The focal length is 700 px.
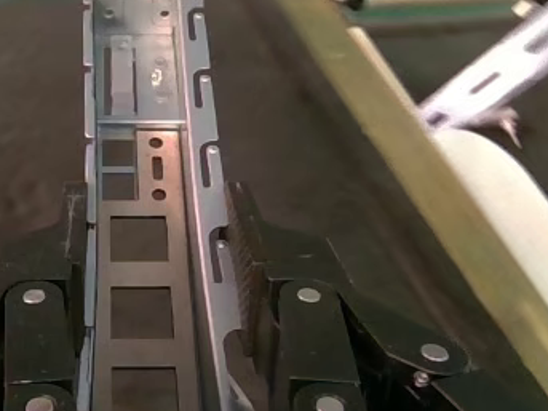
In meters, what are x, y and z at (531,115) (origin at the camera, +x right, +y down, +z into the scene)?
(0.422, -0.152, 1.300)

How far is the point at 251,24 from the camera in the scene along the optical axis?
14.19 inches

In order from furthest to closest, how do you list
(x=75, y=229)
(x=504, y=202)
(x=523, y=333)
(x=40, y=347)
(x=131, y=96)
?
1. (x=504, y=202)
2. (x=523, y=333)
3. (x=131, y=96)
4. (x=75, y=229)
5. (x=40, y=347)

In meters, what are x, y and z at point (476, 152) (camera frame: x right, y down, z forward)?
(0.125, -0.034, 0.483)

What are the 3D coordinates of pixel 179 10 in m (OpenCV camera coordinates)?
(-0.028, -0.057, 0.203)

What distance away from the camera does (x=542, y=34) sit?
18.61 inches

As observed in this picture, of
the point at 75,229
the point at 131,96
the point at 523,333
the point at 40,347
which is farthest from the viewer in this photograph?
the point at 523,333

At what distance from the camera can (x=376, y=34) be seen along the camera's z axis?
44.91 inches

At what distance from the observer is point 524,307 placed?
347 millimetres

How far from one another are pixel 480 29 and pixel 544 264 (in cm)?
98.4

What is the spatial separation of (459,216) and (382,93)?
73mm

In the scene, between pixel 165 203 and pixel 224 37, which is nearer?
pixel 165 203

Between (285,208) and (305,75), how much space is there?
0.280 ft

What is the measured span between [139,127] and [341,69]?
0.208m

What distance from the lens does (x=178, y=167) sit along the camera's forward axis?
17.7cm

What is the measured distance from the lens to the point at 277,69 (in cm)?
35.0

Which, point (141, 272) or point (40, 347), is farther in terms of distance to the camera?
point (141, 272)

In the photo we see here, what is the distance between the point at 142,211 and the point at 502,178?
0.359m

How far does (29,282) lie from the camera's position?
0.117 meters

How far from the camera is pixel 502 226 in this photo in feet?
1.487

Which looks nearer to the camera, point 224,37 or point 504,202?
point 224,37

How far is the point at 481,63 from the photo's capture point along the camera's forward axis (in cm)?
50.8

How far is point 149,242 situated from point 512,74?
372mm
